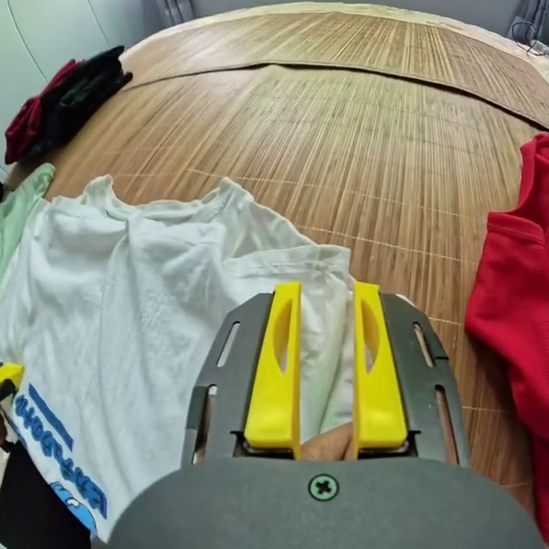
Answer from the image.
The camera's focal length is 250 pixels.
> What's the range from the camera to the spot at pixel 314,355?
225 millimetres.
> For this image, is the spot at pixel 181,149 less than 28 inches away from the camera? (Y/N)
Y.
